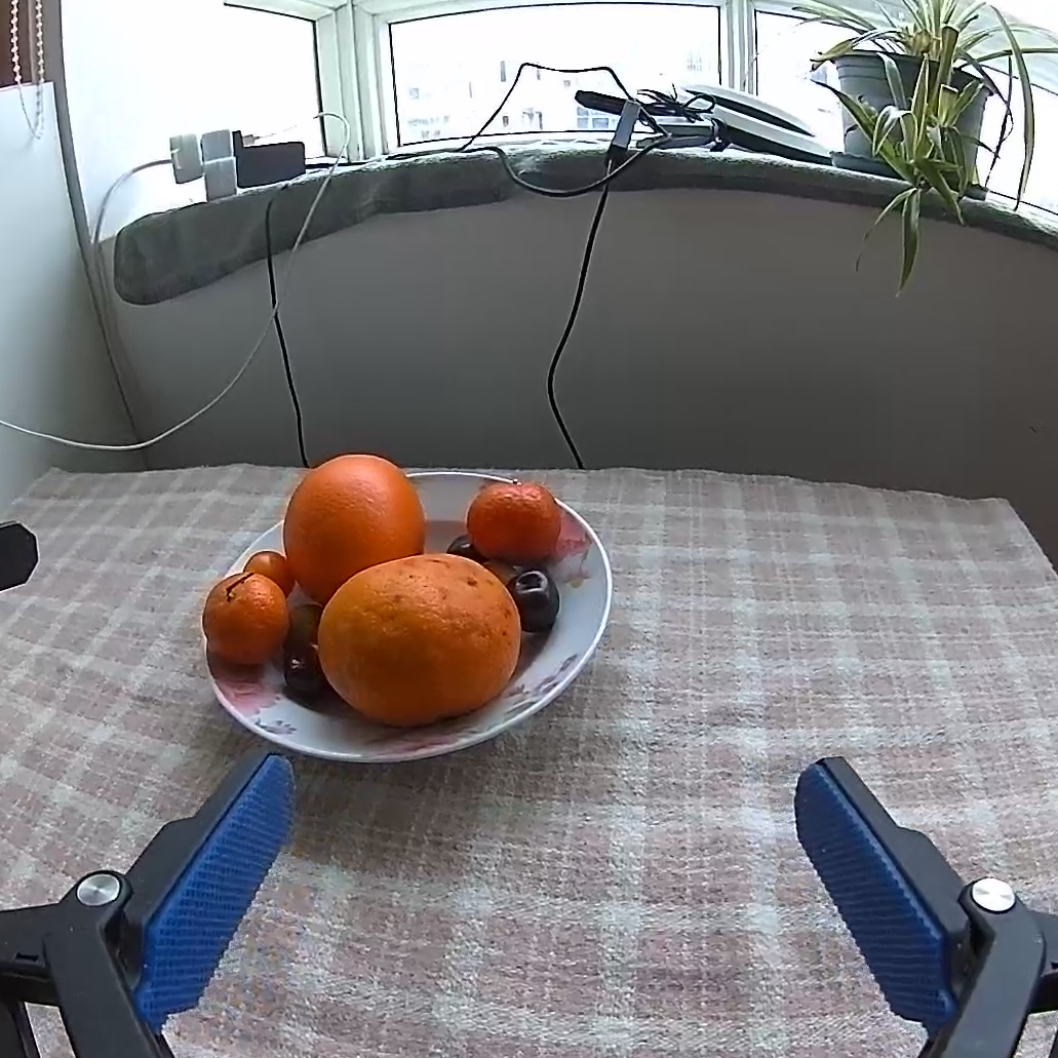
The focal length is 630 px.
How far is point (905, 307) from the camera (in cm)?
39.5
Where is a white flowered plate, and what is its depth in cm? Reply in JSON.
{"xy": [258, 701], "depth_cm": 22.5}
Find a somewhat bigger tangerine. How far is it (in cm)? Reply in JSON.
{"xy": [418, 640], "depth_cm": 19.9}
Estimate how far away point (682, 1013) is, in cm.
15.3
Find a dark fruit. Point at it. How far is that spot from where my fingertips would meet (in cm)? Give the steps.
Where the fingertips would meet: pixel (545, 757), depth ≈ 12.9 cm
Dark fruit: pixel (532, 589), depth ≈ 25.3 cm
Forward = object depth - fingertip depth = 25.3 - 12.9 = 12.4 cm
Right of the fingertips ≈ -0.4 cm
Down from the fingertips ≈ -3.4 cm
Straight-line distance = sqrt(forward^2 + right^2 + down^2) = sqrt(12.4^2 + (-0.4)^2 + (-3.4)^2) = 12.9 cm
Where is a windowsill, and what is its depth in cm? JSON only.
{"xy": [178, 251], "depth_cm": 45.4}
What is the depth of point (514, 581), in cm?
25.8
